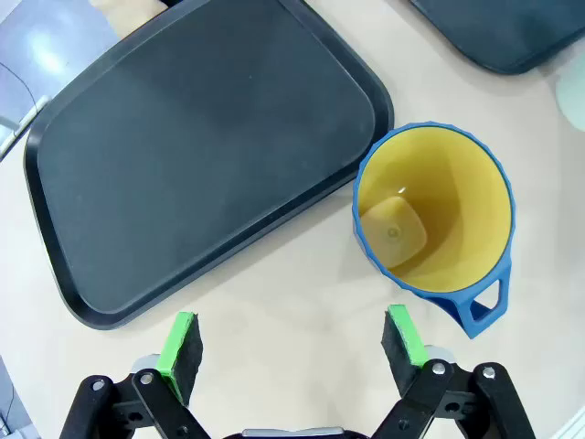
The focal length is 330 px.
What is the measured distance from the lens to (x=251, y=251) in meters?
0.26

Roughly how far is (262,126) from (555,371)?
1.142 ft

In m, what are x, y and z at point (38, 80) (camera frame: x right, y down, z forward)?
(-1.421, -0.808, 1.342)

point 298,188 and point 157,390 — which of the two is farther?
point 298,188

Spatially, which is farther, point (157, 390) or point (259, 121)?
point (259, 121)

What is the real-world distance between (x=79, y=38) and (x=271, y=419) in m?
1.98

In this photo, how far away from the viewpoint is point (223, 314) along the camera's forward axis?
0.25 m

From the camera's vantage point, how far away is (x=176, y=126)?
0.891 ft

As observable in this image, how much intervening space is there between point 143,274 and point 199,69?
19.2 centimetres

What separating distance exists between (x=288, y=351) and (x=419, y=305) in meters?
0.11

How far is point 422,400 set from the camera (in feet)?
0.25

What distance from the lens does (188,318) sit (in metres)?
0.12

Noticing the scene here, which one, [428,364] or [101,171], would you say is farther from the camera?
[101,171]

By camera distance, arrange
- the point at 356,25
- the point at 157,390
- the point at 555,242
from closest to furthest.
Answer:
1. the point at 157,390
2. the point at 555,242
3. the point at 356,25

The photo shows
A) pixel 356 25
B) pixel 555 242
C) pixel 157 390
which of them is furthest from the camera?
pixel 356 25

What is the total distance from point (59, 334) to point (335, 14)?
418 mm

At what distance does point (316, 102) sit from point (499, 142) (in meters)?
0.17

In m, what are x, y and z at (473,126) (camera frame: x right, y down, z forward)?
(0.158, -0.085, 0.250)

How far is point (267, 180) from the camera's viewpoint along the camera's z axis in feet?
0.84

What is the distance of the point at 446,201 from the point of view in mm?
192

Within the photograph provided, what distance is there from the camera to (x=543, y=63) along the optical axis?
24.9cm

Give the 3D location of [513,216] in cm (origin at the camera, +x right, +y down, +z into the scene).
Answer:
(10.2, -0.4, 12.9)

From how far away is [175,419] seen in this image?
0.07 m
